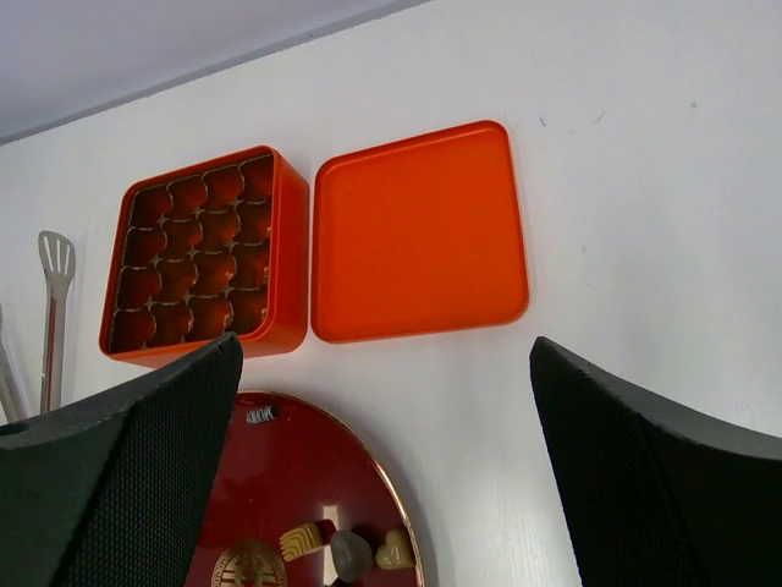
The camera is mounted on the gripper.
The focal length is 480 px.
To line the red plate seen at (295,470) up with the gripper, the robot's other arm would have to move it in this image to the right.
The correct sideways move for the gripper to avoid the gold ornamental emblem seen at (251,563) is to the right.
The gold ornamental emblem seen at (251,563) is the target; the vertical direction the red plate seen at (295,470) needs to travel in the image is down.
